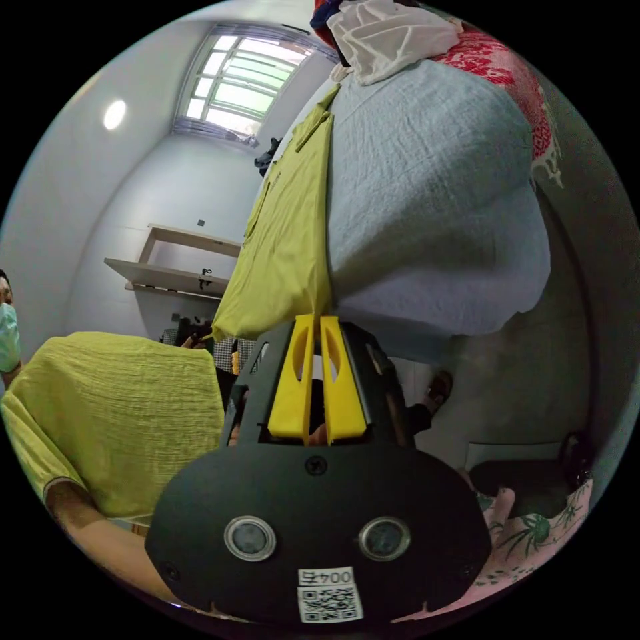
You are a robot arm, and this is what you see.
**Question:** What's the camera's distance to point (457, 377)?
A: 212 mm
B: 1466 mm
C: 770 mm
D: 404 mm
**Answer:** C: 770 mm

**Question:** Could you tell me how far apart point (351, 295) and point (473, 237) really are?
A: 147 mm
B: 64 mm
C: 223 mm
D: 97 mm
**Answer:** A: 147 mm

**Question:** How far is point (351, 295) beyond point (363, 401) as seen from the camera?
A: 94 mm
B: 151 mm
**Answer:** B: 151 mm

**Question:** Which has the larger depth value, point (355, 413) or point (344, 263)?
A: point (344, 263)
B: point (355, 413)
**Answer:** A: point (344, 263)

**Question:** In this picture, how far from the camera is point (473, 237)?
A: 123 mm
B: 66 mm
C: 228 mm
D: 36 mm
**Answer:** A: 123 mm

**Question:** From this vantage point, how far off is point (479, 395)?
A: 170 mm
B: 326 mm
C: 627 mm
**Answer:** C: 627 mm

